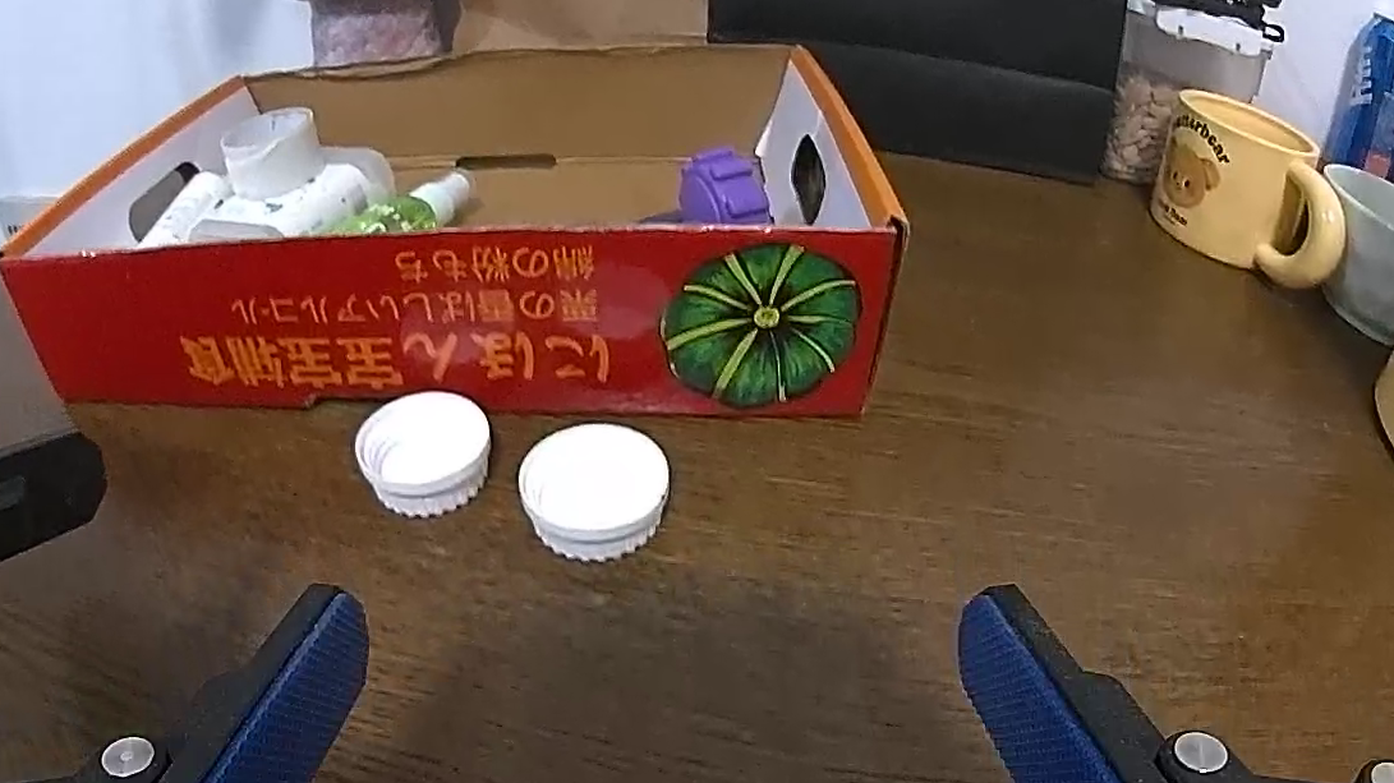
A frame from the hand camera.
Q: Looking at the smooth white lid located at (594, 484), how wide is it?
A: 0.040 meters
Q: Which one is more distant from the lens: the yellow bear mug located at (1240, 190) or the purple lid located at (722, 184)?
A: the yellow bear mug
